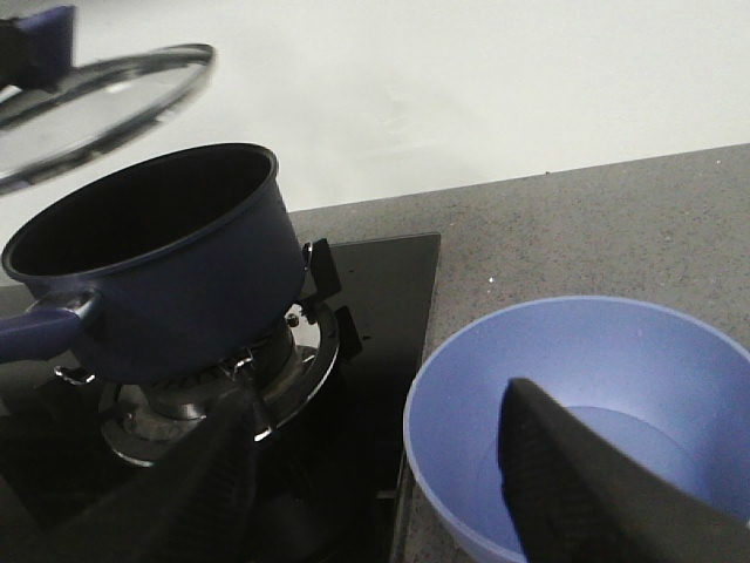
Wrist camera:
Input: right of the claw: the pot located at (165,264)? Answer yes or no.
Output: no
Input: In the direction the gripper is pointing, how far off is the pot located at (165,264)? In mm, please. Just the number.
Output: 187
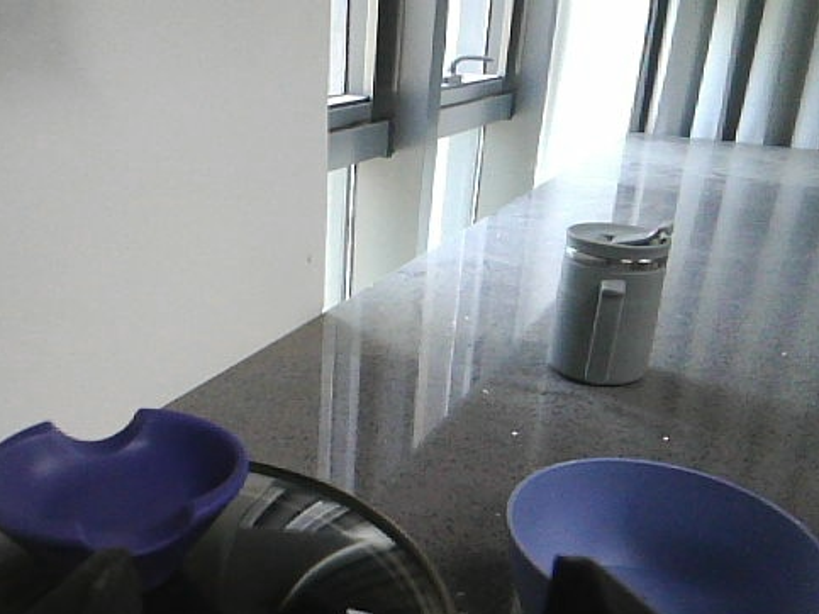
Input: right of the claw: the bowl located at (144,491)? Answer yes or no.
Output: no
Input: In the direction the gripper is pointing, how far off is the bowl located at (144,491)? In mm, please. Just the number.
Output: 80
